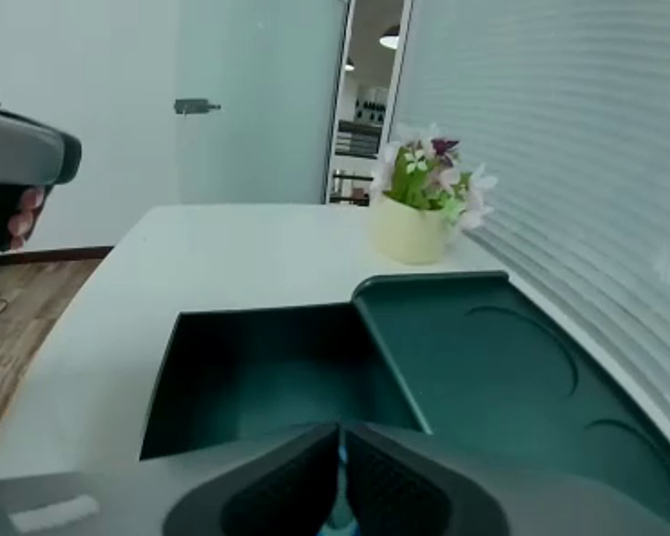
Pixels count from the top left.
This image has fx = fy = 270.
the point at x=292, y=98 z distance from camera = 151.8 centimeters
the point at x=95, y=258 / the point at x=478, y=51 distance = 216.4 centimeters
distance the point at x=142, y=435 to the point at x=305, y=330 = 11.7 centimeters
